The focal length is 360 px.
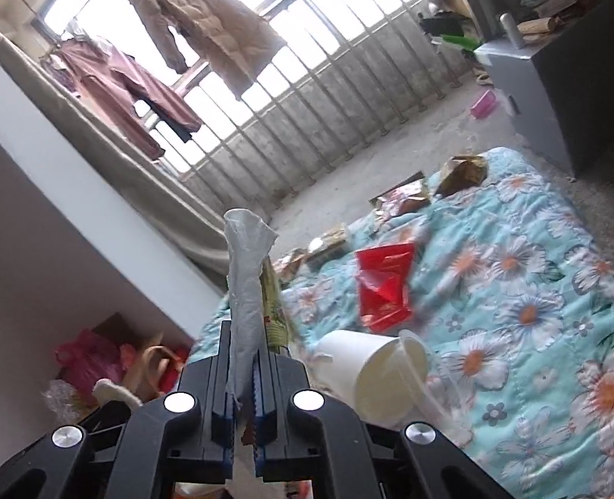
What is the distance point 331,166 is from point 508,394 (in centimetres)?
229.2

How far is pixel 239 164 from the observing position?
242.3 centimetres

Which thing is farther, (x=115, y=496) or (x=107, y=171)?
(x=107, y=171)

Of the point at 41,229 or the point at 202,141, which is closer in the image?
the point at 41,229

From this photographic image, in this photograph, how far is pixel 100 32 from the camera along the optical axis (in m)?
1.816

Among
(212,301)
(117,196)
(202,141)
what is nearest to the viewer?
(117,196)

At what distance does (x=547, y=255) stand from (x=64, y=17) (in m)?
3.062

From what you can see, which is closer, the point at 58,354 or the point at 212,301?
the point at 58,354

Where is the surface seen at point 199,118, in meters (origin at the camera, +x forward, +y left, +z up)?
(2.098, 0.654, 0.823)

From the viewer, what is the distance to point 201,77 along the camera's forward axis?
6.714 feet

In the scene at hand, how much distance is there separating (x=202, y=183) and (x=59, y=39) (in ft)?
4.718

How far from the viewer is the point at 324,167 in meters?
2.422

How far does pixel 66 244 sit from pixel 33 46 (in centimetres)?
204.0

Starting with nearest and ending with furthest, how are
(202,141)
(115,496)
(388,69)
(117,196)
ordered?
1. (115,496)
2. (117,196)
3. (388,69)
4. (202,141)

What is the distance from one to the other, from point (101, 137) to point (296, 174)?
1424 mm

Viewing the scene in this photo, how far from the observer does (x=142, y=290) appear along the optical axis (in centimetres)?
116.0

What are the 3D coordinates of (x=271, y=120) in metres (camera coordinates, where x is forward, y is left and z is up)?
(2.245, 0.210, 0.838)

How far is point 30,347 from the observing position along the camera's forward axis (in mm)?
1127

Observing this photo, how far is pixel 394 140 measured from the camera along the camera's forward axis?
2.095 metres

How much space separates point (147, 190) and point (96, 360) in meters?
0.722

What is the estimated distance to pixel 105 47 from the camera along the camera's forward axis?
5.326 feet

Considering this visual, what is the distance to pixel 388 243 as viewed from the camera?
0.437 meters

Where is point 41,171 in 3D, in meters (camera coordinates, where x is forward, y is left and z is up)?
(0.977, 0.893, 0.272)
